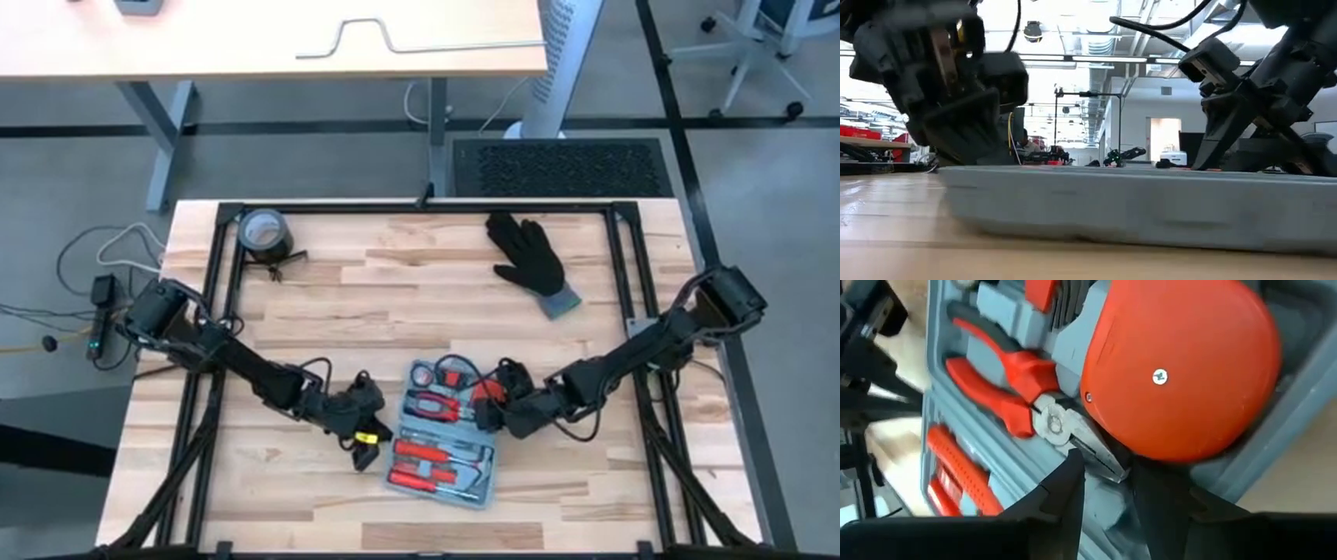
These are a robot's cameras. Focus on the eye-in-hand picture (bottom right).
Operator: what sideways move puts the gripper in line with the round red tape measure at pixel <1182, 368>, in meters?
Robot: The left/right gap between the gripper fingers and the round red tape measure at pixel <1182, 368> measures 0.016 meters to the right.
